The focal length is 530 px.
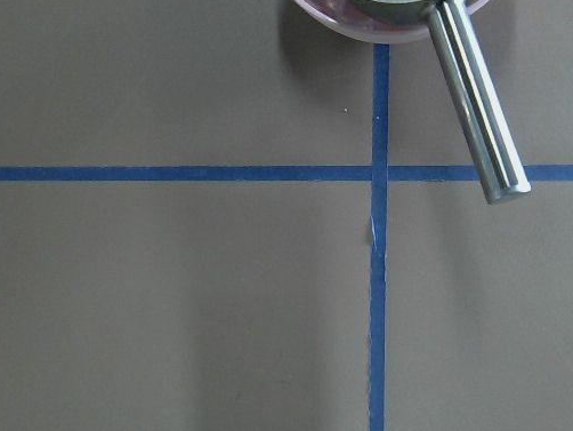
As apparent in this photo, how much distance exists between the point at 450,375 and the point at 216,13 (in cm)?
28.4

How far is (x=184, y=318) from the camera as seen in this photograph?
36.2 cm

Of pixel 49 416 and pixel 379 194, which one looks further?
pixel 49 416

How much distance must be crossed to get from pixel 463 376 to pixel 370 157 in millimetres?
153

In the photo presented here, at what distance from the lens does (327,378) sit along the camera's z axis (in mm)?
345

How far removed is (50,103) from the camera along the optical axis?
0.379 metres

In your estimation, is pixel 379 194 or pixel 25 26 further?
pixel 25 26

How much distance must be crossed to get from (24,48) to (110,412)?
260 mm

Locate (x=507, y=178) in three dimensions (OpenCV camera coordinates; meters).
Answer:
(0.093, -0.016, 0.219)

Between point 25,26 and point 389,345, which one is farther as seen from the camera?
point 25,26

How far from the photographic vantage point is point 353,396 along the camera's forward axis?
1.121 ft

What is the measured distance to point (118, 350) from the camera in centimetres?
37.0

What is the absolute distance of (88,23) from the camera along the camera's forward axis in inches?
14.76

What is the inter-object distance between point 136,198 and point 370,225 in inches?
6.31

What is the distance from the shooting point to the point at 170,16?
14.36 inches

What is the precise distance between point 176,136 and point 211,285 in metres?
0.103

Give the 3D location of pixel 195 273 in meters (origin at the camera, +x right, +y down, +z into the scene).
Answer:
(-0.061, 0.039, 0.361)

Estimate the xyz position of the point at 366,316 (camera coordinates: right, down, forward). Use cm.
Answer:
(5.2, 6.6, 34.1)

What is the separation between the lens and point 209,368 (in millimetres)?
359

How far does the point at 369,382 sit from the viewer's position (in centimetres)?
34.0

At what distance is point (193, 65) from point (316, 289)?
171 millimetres
